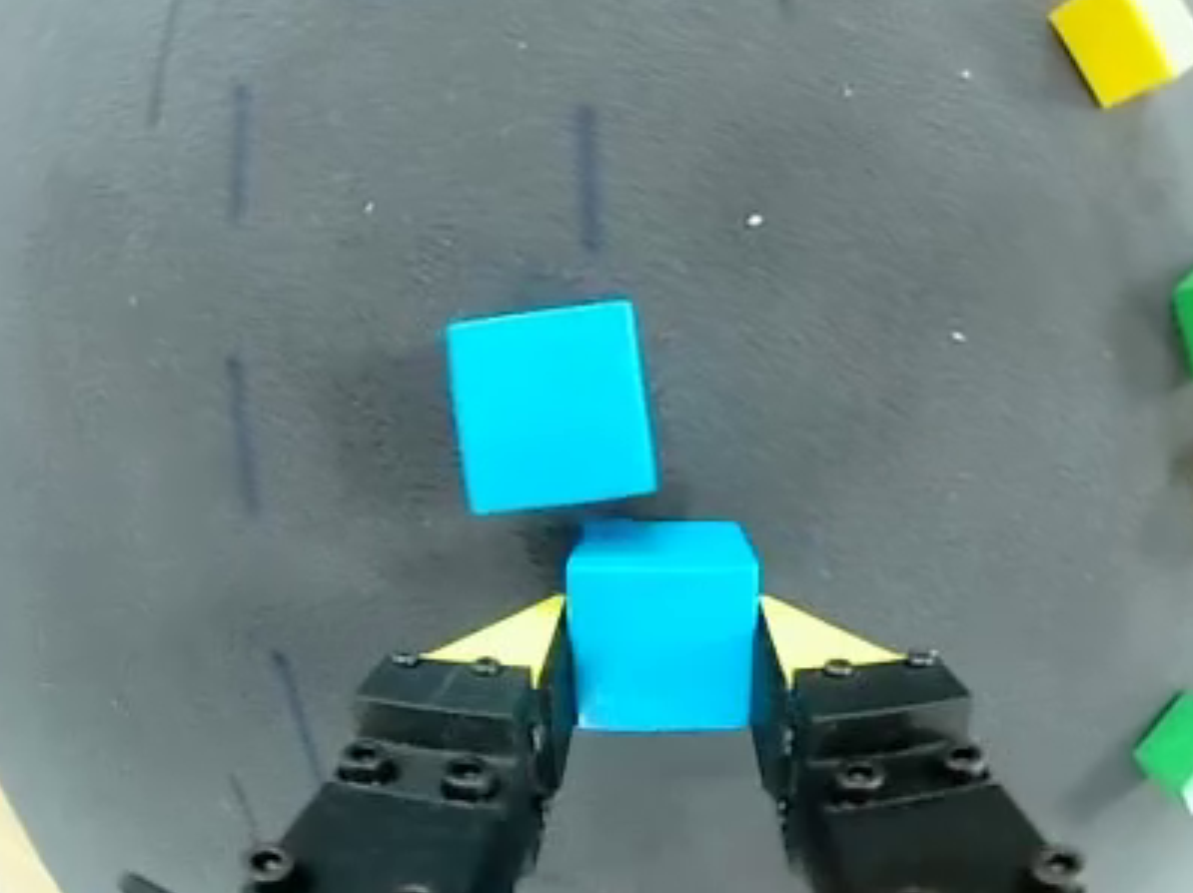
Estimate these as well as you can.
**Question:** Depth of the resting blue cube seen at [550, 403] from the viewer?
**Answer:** About 95 millimeters

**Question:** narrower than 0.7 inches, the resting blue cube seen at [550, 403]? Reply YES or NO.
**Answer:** NO

